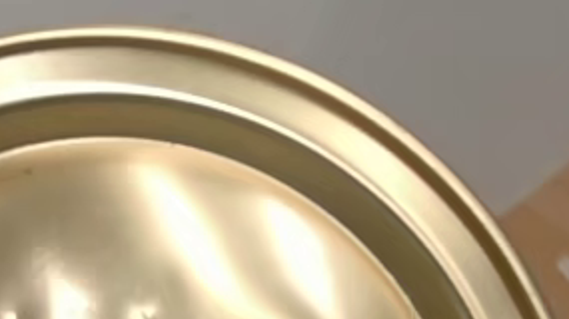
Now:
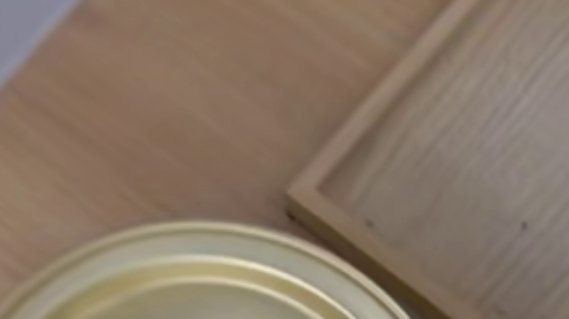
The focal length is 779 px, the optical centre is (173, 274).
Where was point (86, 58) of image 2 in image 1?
out of view
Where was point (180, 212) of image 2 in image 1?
out of view
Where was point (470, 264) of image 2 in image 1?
out of view
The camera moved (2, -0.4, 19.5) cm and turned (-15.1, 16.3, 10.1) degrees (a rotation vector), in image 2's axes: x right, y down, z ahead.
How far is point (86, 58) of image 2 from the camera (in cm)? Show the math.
Match in image 1: out of view, so can't triangulate
Depth by eye ≈ 41.2 cm
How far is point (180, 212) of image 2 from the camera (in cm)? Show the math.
Match in image 1: out of view, so can't triangulate
Depth by eye ≈ 37.4 cm
